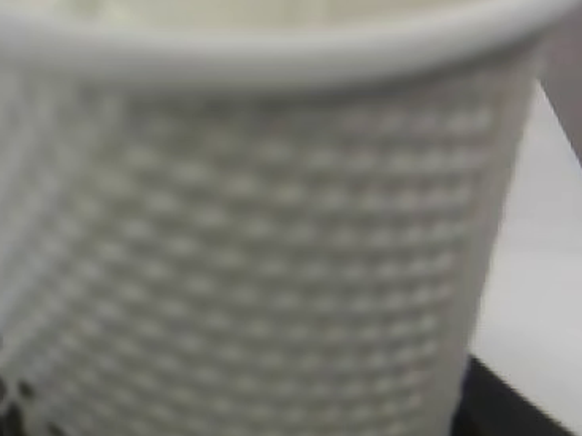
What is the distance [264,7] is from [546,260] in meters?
0.272

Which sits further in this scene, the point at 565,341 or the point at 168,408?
the point at 565,341

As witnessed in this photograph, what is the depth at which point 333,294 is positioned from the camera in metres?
0.065

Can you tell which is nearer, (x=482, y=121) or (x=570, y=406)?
(x=482, y=121)

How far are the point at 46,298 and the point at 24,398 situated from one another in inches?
0.68

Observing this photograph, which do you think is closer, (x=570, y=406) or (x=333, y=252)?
(x=333, y=252)

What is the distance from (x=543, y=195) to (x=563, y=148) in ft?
0.205

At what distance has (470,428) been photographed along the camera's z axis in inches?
3.59

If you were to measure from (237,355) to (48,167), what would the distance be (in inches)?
0.87

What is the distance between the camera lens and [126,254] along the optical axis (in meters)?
0.061

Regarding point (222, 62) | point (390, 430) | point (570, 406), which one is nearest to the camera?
point (222, 62)

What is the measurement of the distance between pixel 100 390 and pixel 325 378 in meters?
0.020

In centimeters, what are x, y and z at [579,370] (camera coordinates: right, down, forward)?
(10.2, 5.4, 29.9)

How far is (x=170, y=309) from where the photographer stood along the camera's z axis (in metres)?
0.063

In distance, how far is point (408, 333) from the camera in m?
0.072

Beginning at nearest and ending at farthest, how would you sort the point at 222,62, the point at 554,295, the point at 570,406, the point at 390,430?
1. the point at 222,62
2. the point at 390,430
3. the point at 570,406
4. the point at 554,295

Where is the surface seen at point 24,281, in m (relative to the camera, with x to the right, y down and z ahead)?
(-0.024, 0.006, 0.068)

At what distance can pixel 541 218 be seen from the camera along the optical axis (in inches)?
15.40

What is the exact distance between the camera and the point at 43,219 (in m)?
0.062

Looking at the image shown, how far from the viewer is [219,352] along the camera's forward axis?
6.6cm

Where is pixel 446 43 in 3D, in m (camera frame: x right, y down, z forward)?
(0.011, -0.013, 0.058)

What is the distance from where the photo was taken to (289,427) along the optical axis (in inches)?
2.82
